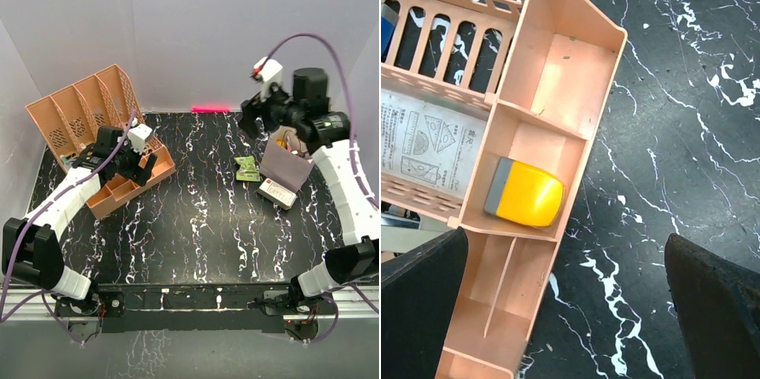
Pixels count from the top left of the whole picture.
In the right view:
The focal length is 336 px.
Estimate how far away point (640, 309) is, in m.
0.291
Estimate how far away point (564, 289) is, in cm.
29.5
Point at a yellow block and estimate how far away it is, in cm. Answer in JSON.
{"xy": [525, 193], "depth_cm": 24.1}
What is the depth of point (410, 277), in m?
0.097
